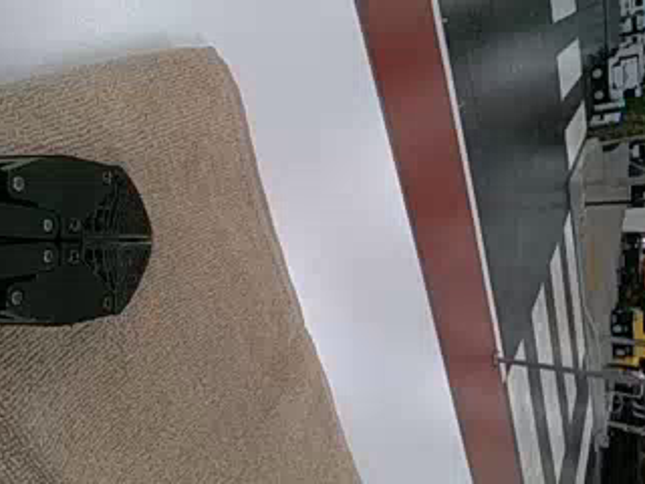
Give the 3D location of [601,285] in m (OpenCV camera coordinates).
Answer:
(4.591, 0.716, 7.436)

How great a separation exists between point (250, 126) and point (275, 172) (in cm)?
3.4

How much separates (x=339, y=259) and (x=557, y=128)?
5.905 meters

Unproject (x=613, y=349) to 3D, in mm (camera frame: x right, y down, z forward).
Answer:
(5001, 1860, 7772)

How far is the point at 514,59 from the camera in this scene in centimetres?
394.3

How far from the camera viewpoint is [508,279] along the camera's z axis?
361.5 cm

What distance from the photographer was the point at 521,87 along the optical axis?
407.5 centimetres

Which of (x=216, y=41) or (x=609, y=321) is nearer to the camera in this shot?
(x=216, y=41)

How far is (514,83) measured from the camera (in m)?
3.917

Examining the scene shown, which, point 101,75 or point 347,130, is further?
point 347,130

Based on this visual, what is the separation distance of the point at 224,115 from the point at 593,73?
9.440 meters

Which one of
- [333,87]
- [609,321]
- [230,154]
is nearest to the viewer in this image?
[230,154]

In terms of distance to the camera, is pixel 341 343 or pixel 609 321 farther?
pixel 609 321

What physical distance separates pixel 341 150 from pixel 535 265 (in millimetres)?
4461

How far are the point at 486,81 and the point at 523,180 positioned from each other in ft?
3.798

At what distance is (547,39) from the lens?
5.022 metres

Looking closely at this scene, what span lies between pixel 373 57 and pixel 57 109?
2053 millimetres

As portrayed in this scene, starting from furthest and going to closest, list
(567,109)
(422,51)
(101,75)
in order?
1. (567,109)
2. (422,51)
3. (101,75)

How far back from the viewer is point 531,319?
4118 millimetres

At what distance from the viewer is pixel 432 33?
254.5 cm

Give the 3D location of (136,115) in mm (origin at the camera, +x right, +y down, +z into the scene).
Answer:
(-90, -61, 205)

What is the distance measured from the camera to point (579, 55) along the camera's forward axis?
6862mm

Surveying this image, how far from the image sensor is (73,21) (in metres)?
0.188
